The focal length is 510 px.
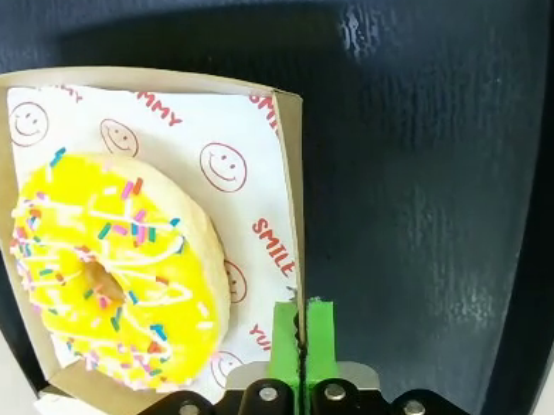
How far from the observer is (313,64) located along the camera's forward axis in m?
0.178

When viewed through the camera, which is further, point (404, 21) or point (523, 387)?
point (523, 387)

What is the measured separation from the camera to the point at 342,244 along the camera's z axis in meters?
0.213

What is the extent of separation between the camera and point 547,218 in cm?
17.9

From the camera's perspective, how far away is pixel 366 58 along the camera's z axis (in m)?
0.173

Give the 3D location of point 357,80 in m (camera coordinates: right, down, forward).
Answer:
(0.029, -0.045, 0.178)

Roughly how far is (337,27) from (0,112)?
0.129 meters

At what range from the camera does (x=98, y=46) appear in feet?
0.629

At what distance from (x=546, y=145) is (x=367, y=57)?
0.241ft

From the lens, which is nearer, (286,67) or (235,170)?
(235,170)

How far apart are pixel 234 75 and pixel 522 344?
0.555 ft

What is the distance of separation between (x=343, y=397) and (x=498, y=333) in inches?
5.98

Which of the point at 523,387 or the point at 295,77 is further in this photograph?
the point at 523,387

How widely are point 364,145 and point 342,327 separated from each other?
3.67 inches

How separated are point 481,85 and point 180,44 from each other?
11.1 centimetres

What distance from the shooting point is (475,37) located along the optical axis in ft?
0.525

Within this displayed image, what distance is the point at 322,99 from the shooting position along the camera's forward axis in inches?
7.25

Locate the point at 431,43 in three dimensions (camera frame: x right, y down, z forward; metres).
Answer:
(0.053, -0.056, 0.165)

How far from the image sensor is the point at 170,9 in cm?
17.8

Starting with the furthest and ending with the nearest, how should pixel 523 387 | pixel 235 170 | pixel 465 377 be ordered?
pixel 465 377 > pixel 523 387 > pixel 235 170

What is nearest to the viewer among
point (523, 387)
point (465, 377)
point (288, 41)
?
point (288, 41)

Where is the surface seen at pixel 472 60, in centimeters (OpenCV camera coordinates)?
(6.8, -5.1, 16.4)

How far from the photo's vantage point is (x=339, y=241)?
0.699 feet
